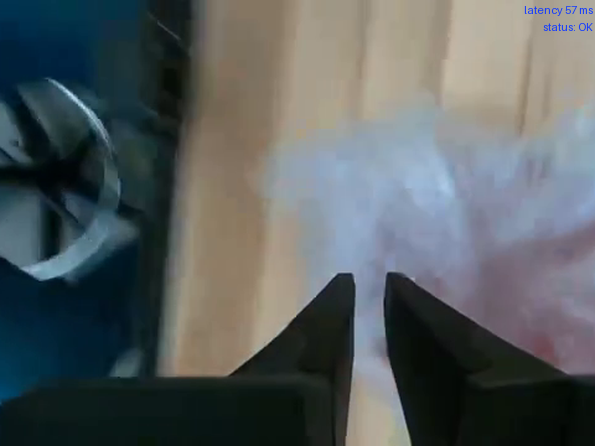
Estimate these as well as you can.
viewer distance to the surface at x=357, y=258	22 cm
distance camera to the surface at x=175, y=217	23 cm
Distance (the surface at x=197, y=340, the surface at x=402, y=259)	13 cm
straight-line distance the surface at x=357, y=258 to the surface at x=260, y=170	7 cm
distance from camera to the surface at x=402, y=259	22 cm
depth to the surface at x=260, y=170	23 cm
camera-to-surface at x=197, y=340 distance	24 cm
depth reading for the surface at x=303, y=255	23 cm
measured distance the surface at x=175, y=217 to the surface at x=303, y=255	8 cm
